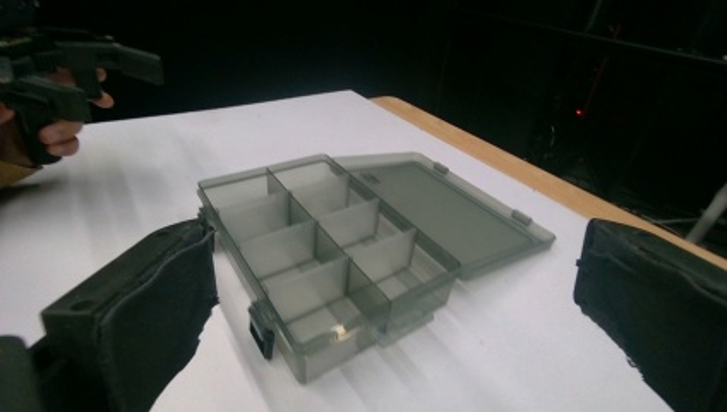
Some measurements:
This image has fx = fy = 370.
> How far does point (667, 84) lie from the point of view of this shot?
48.5 inches
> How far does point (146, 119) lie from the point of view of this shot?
20.6 inches
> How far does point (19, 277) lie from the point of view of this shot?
10.8 inches
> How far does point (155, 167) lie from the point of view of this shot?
16.6 inches
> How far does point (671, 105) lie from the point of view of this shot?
56.2 inches
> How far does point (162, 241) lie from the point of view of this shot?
2.9 inches
